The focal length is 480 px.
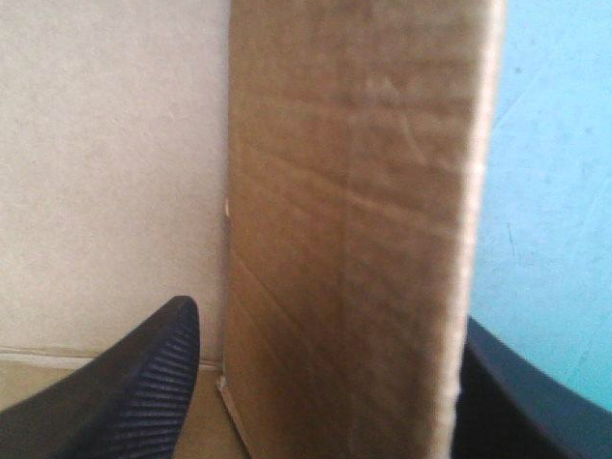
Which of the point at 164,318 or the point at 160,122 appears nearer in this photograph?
the point at 164,318

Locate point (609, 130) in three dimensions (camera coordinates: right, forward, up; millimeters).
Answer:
(98, 155, 32)

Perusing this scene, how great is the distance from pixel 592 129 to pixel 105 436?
16.0 cm

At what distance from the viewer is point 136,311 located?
0.168m

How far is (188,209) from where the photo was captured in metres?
0.158

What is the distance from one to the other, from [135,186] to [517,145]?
126 mm

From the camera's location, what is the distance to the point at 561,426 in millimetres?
70

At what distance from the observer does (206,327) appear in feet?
0.555

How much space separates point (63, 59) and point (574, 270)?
0.181 m

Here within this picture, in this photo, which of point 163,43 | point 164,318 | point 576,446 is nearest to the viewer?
point 576,446

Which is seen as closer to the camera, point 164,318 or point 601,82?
point 164,318

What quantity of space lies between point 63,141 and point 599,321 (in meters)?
0.193

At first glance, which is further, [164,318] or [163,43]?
[163,43]

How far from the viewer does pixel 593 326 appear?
0.174 metres

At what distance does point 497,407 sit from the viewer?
82 millimetres

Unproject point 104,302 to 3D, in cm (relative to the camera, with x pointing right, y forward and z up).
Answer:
(-6.9, 16.7, -2.5)

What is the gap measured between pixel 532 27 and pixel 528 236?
68 millimetres

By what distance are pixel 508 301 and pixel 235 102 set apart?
11.6cm

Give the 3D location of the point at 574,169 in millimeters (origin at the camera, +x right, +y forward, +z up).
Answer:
(89, 159, 20)

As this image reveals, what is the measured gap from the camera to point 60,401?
7.5cm

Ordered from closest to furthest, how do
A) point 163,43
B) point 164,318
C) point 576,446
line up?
1. point 576,446
2. point 164,318
3. point 163,43

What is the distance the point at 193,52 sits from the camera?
14.5 cm

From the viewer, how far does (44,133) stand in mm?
151
